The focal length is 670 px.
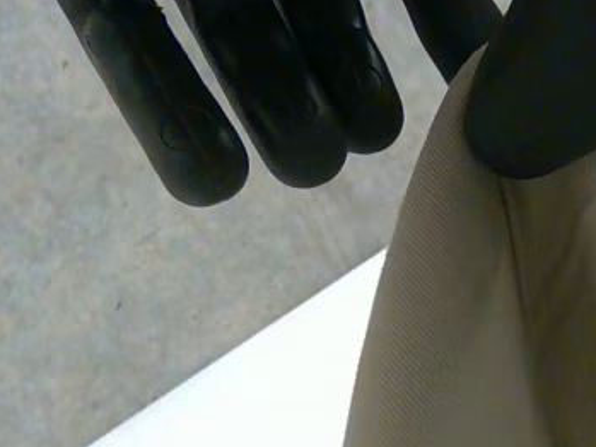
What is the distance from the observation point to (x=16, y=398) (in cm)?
64.9

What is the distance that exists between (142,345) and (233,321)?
0.293ft

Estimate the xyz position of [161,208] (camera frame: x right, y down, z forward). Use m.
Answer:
(-0.129, -0.015, 0.667)

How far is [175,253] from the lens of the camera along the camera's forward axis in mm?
676

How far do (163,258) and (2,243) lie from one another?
0.139 m

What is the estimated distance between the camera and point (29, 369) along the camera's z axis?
649 mm

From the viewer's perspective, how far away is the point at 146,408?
68.2 cm

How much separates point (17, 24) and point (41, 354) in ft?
0.974

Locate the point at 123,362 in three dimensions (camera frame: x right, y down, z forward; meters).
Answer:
(-0.165, 0.133, 0.674)

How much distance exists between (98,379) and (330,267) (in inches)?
9.92

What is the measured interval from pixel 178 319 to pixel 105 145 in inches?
7.20

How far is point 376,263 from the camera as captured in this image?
0.718 m

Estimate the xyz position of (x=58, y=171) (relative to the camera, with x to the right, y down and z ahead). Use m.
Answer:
(-0.214, -0.048, 0.636)

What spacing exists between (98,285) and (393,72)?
372 millimetres

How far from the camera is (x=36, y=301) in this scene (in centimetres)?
64.4

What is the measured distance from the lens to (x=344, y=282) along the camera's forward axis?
713 millimetres

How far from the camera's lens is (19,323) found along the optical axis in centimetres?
64.2

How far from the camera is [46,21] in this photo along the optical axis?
0.616 m
